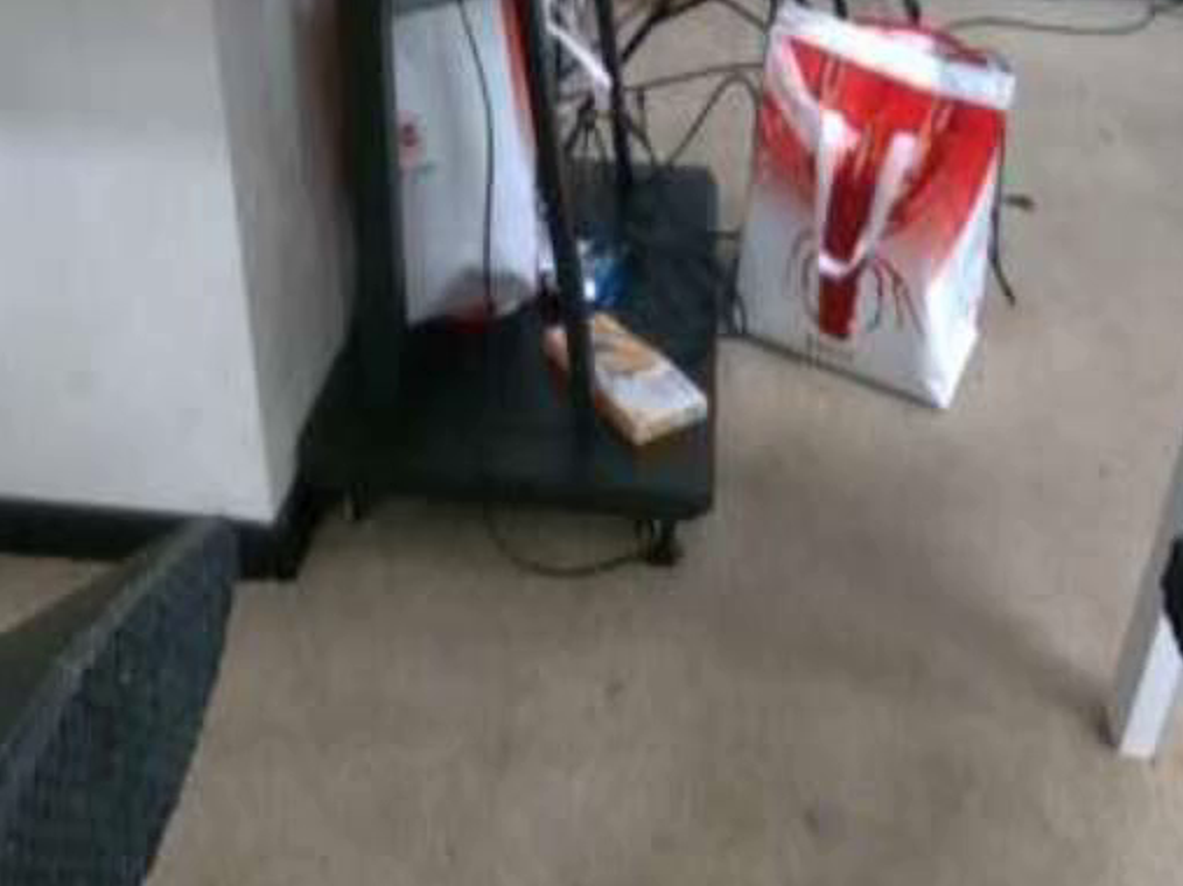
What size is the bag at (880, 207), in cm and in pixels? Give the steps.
Actual size ≈ 27.6 cm
Edges: (752, 189), (990, 224)
Apparent size = √((990 − 752)² + (224 − 189)²) = 241 px
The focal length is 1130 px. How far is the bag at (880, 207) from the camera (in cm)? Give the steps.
Depth = focal length × actual size / apparent size = 1130 × 27.6 / 241 = 129.4 cm
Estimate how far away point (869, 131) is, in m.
1.264
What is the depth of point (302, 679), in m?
1.006
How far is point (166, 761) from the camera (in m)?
0.097
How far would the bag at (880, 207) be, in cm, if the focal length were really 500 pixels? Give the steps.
Depth = focal length × actual size / apparent size = 500 × 27.6 / 241 = 57.3 cm
